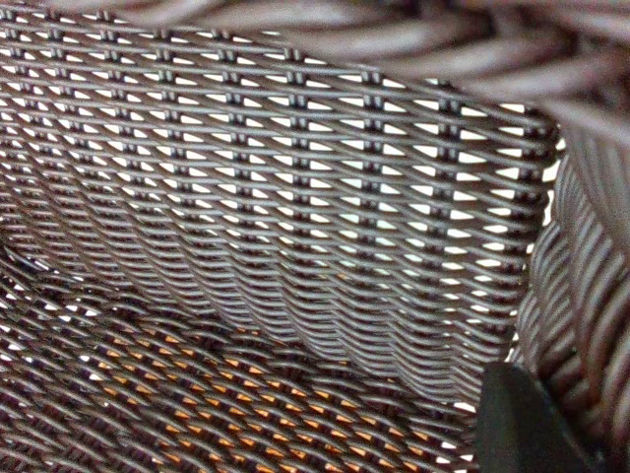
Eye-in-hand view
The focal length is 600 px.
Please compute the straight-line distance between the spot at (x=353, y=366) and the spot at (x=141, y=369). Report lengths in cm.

The direct distance between the spot at (x=353, y=366) and the spot at (x=141, y=369) works out to 9.7 cm.

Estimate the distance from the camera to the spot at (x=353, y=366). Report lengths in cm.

From the viewpoint of this photo, the spot at (x=353, y=366) is 25.1 cm away.

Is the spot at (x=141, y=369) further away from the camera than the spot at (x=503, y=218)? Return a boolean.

true

